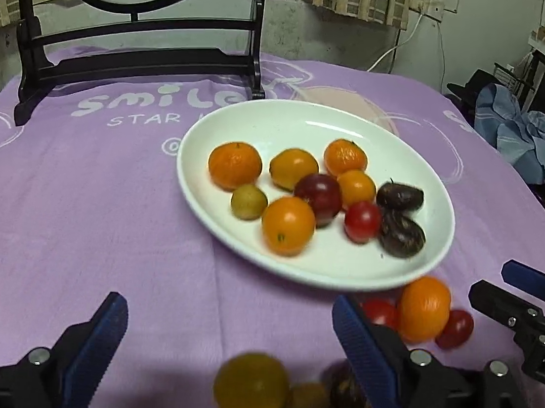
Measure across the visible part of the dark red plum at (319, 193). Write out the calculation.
True span ≈ 3.7 cm
Endpoints: (306, 176), (336, 215)
Span in pixels = √((336 − 306)² + (215 − 176)²) = 49 px
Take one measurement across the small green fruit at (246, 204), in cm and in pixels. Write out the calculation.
True span ≈ 2.8 cm
Endpoints: (238, 218), (257, 187)
Span in pixels = √((257 − 238)² + (218 − 187)²) = 36 px
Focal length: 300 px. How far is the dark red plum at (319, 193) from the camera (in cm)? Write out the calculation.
Distance from the camera = focal length × true span ÷ span in pixels = 300 × 3.7 ÷ 49 = 22.7 cm
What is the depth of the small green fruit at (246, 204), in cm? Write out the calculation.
Distance from the camera = focal length × true span ÷ span in pixels = 300 × 2.8 ÷ 36 = 23.3 cm
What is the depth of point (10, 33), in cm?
75.5
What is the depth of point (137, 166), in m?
0.275
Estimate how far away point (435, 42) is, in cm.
87.7
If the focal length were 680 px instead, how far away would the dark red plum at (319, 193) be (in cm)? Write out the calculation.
Distance from the camera = focal length × true span ÷ span in pixels = 680 × 3.7 ÷ 49 = 51.3 cm
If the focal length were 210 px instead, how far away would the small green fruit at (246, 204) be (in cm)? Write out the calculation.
Distance from the camera = focal length × true span ÷ span in pixels = 210 × 2.8 ÷ 36 = 16.3 cm
